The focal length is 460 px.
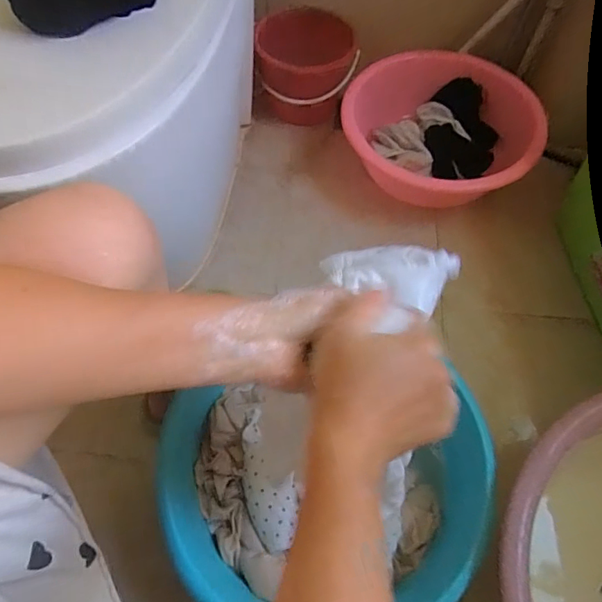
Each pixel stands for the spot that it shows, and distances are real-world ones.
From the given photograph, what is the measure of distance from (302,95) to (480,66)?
371 mm

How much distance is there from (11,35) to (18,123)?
0.434 ft

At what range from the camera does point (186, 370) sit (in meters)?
0.276

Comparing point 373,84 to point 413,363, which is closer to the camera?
point 413,363

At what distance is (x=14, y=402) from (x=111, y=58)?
1.187 feet

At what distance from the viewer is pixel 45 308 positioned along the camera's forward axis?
245mm

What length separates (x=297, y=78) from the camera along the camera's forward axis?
93.5 centimetres

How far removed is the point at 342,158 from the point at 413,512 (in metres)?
0.689

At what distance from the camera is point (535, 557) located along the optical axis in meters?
0.696

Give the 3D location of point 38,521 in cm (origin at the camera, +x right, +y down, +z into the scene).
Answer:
(-20.7, 17.4, 36.4)

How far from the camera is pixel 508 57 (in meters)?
1.007

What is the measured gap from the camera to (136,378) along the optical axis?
10.39 inches

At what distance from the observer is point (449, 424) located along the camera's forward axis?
305mm

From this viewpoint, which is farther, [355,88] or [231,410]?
[355,88]

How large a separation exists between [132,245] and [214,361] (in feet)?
0.321

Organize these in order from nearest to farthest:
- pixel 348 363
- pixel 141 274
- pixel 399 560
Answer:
1. pixel 348 363
2. pixel 141 274
3. pixel 399 560

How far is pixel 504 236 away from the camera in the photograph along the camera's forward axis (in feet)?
2.839

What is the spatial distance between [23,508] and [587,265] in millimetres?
883

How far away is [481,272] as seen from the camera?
33.01 inches

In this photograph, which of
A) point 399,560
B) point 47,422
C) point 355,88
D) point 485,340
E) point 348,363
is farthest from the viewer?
point 355,88

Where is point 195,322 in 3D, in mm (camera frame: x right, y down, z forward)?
(-64, 13, 279)

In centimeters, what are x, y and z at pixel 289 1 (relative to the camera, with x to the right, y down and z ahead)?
(-2.4, -63.9, 98.4)

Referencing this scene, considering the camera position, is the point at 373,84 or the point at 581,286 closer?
the point at 581,286
